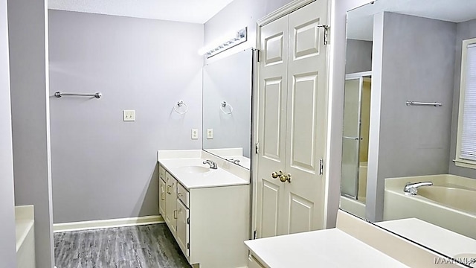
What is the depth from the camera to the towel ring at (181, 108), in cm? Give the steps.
Edges: (173, 107), (187, 107)
Actual size parallel to the image plane ≈ 17.2 cm
Apparent size = 187 - 173 = 14 px
Focal length ≈ 360 px
Depth = focal length × actual size / apparent size = 360 × 17.2 / 14 = 442.3 cm
